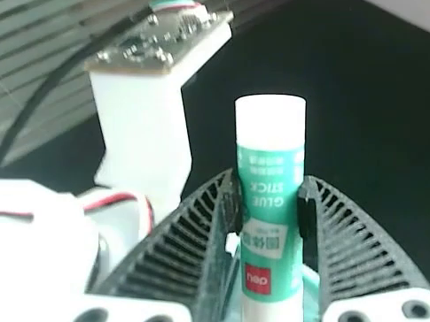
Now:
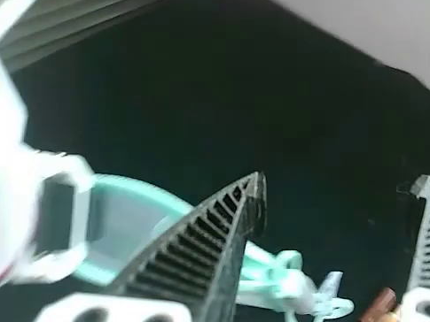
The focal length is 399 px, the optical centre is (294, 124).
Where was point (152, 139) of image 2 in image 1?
hidden
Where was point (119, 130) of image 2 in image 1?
hidden
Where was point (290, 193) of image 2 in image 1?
out of view
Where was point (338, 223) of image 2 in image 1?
out of view
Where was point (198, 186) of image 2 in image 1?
hidden
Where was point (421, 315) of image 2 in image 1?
on the gripper
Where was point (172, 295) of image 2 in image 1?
on the gripper
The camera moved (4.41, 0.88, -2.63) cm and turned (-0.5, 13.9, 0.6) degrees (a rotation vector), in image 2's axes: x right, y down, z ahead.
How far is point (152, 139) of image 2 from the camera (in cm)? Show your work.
In image 1: hidden, so can't triangulate
Depth by eye ≈ 50.9 cm
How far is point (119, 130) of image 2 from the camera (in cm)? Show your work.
In image 1: hidden, so can't triangulate
Depth by eye ≈ 51.9 cm
